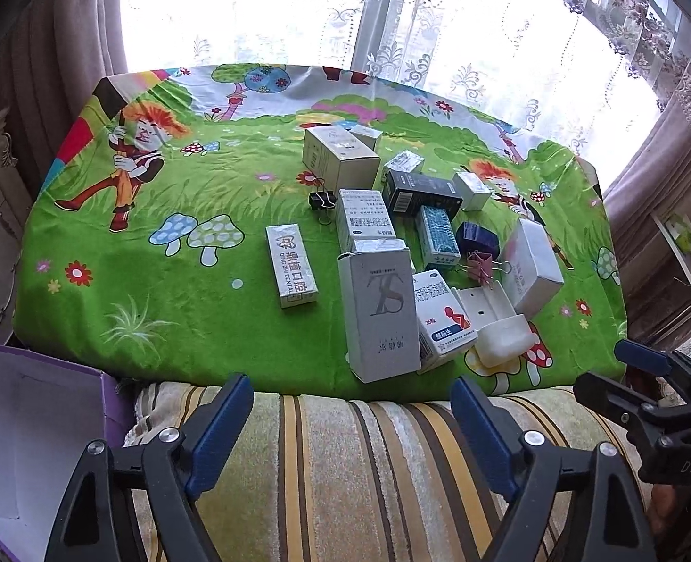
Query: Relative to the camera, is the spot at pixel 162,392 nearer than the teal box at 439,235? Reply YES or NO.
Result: YES
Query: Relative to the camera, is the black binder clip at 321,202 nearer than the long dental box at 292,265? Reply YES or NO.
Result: NO
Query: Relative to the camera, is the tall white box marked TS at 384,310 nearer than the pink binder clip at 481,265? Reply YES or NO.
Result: YES
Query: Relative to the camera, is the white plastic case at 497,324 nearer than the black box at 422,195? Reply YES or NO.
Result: YES
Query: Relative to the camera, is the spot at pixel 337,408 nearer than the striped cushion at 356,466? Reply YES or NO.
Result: NO
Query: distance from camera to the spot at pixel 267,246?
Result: about 26.3 cm
